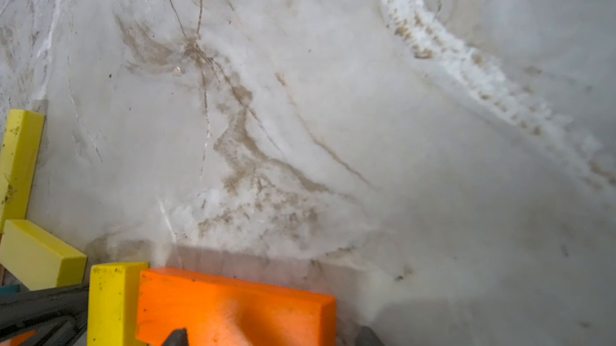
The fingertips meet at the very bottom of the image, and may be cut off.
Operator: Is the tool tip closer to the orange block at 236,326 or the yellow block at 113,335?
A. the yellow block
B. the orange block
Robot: B. the orange block
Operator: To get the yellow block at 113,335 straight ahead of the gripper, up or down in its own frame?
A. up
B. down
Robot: B. down
